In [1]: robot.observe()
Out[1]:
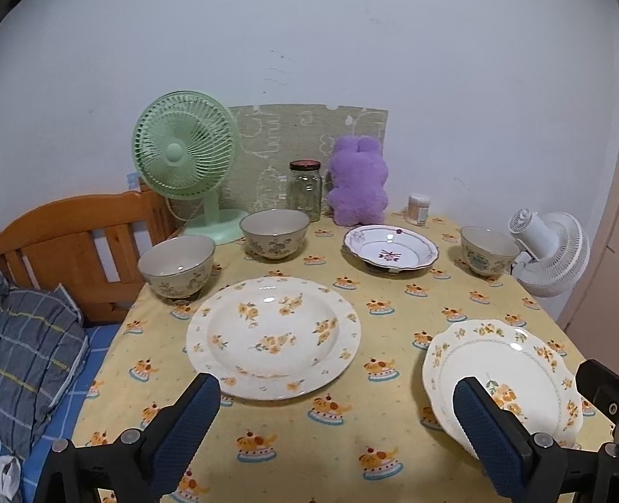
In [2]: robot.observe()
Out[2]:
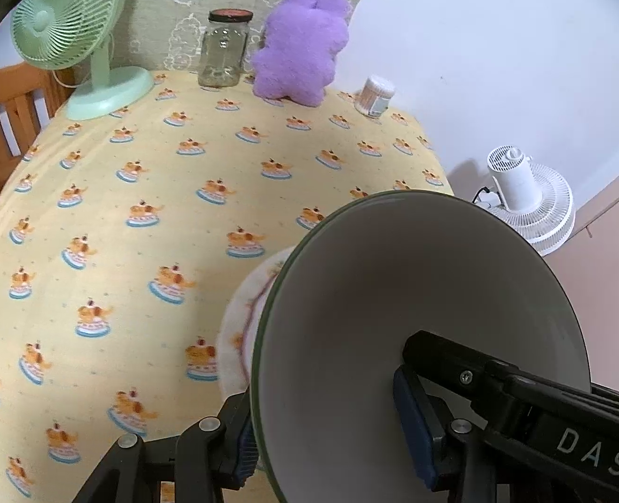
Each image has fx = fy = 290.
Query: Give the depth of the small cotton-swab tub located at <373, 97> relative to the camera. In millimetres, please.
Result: 462 millimeters
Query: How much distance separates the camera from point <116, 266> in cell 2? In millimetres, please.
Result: 229 millimeters
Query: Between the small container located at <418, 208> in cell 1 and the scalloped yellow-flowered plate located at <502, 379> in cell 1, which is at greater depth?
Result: the small container
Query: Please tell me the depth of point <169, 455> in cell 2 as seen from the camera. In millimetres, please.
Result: 61 millimeters
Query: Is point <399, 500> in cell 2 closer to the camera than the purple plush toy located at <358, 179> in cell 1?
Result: yes
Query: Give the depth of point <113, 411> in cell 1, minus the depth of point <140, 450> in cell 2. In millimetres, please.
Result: 175 millimeters
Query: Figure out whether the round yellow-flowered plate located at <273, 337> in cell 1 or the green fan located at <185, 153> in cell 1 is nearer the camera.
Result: the round yellow-flowered plate
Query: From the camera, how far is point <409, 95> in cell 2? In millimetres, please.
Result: 545 millimeters
